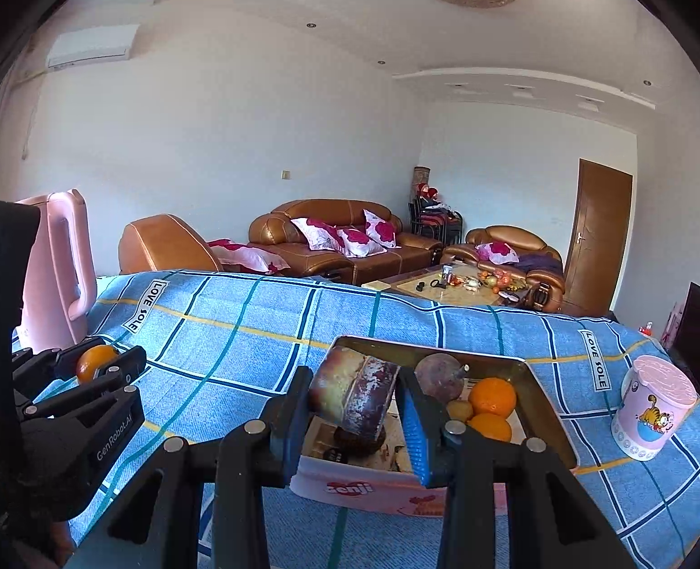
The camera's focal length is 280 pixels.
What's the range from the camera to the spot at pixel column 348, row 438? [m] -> 0.18
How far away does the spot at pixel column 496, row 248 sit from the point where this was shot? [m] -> 3.05
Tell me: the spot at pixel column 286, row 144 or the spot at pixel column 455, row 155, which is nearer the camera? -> spot at pixel column 286, row 144
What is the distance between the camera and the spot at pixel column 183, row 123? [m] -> 1.69
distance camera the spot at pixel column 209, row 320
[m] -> 0.31
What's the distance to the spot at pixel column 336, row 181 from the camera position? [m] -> 3.11
